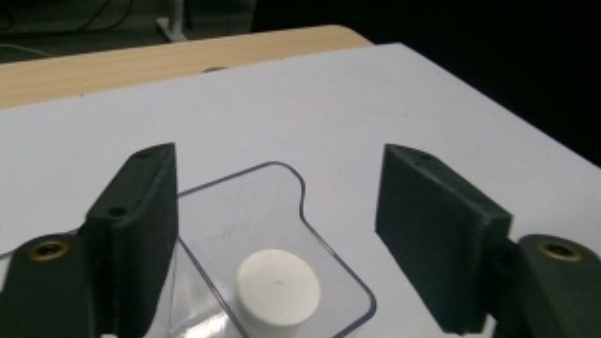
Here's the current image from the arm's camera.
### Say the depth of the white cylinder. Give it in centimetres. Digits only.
13

